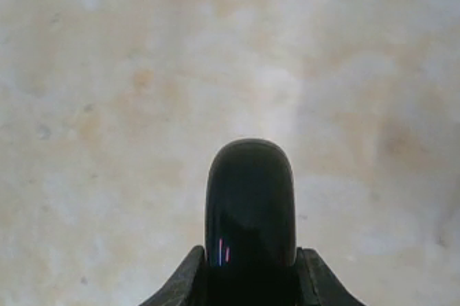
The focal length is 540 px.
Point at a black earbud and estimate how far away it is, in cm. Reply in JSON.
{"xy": [251, 209], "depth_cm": 11.9}
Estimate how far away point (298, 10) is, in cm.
21.8
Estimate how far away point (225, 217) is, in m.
0.119
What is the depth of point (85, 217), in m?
0.306
